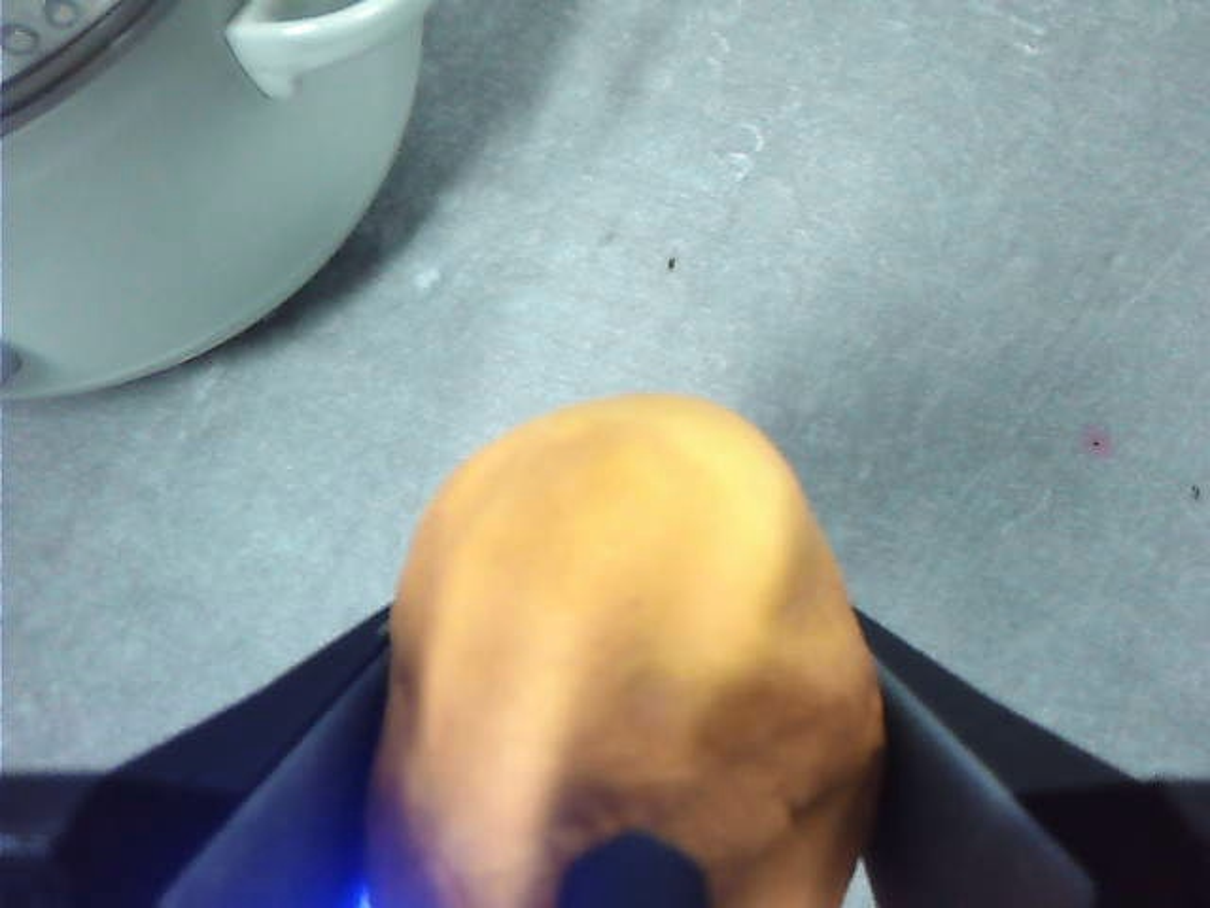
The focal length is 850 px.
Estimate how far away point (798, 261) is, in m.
0.31
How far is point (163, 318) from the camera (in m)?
0.24
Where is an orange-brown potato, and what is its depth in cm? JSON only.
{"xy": [628, 647], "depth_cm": 8.2}
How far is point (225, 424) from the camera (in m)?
0.29
